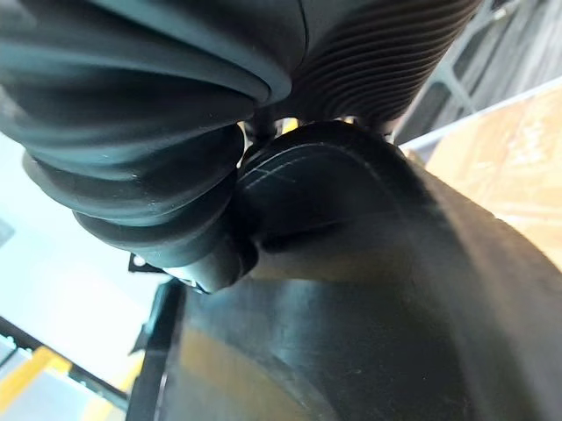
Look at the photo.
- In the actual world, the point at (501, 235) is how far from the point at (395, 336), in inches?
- around 1.4 inches
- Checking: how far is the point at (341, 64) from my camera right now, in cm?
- around 6.6 centimeters
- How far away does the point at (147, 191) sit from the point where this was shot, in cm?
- around 5.5 centimeters
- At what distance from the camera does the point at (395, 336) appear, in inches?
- around 2.5 inches
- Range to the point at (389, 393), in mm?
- around 62 millimeters
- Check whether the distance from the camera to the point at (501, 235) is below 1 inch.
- nope
